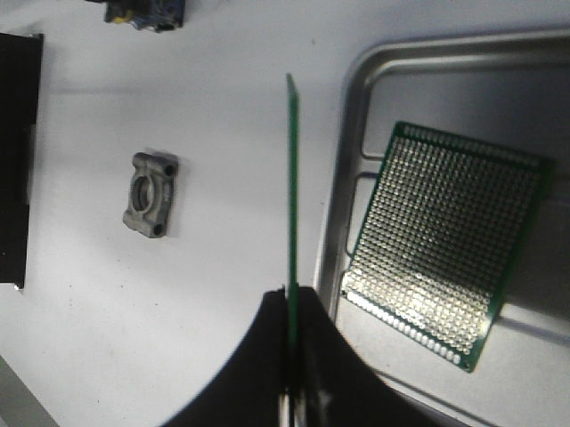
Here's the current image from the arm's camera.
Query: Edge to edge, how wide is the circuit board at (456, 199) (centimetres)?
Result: 5.9
